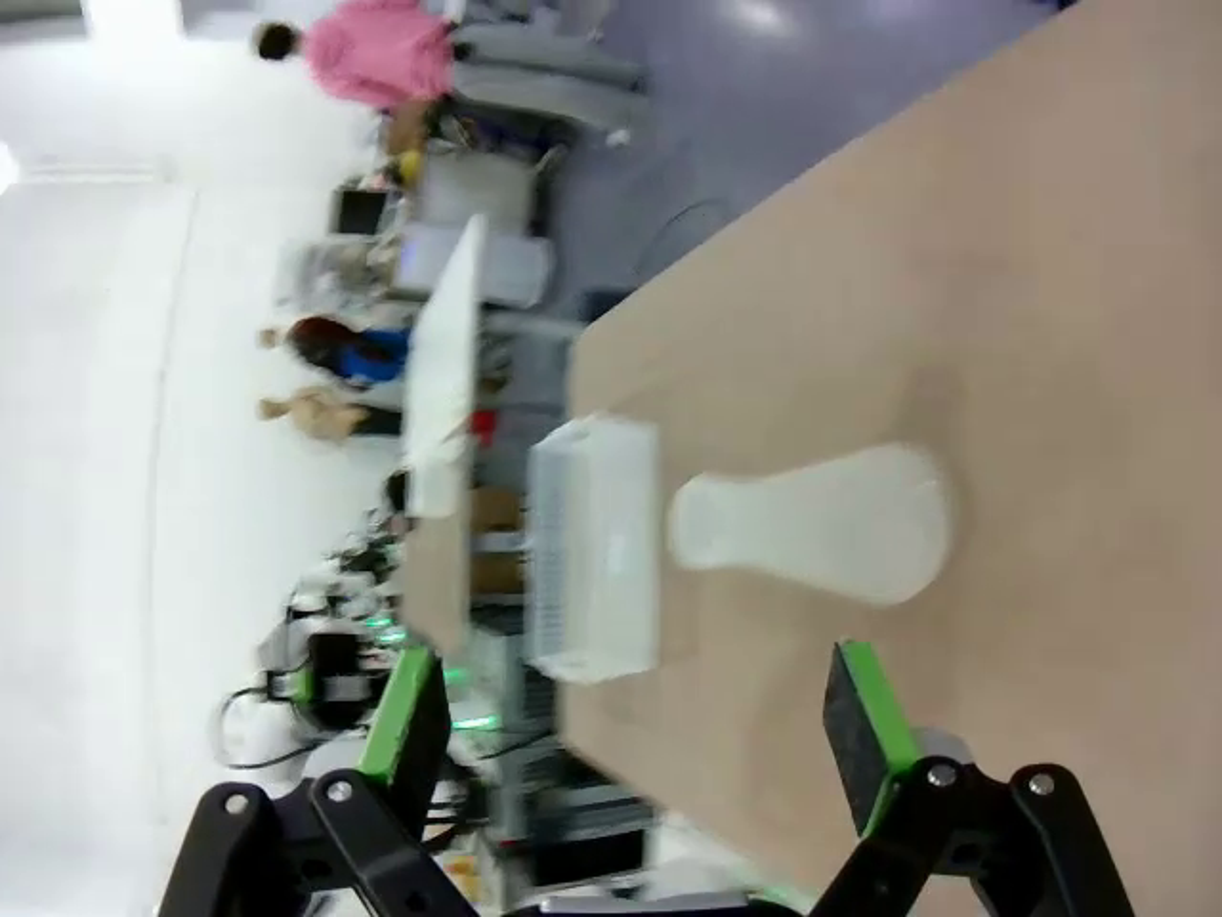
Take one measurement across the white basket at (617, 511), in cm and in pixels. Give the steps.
Physical size ≈ 28.2 cm
Edges: (593, 415), (593, 681)
Apparent size = 681 − 415 = 266 px
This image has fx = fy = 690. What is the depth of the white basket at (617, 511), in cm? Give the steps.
Depth = focal length × physical size ÷ apparent size = 690 × 28.2 ÷ 266 = 73.2 cm
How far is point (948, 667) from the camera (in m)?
0.390
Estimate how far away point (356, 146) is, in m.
4.200
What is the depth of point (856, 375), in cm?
48.9
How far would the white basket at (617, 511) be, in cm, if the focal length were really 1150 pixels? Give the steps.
Depth = focal length × physical size ÷ apparent size = 1150 × 28.2 ÷ 266 = 121.9 cm
